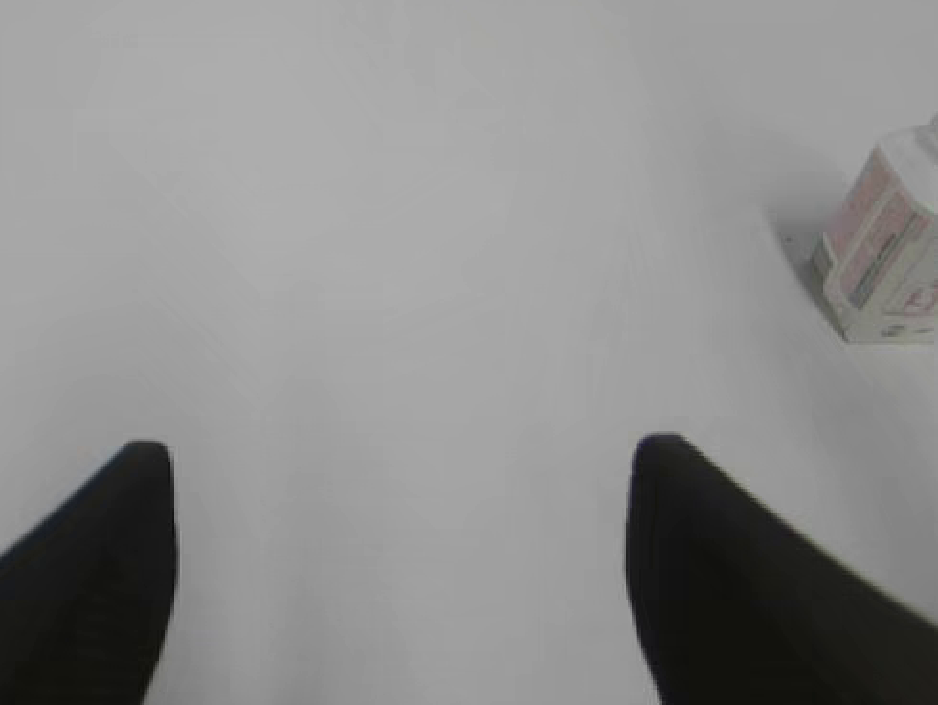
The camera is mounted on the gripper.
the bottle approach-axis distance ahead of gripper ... 27.1 centimeters
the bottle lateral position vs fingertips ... right by 21.4 centimeters
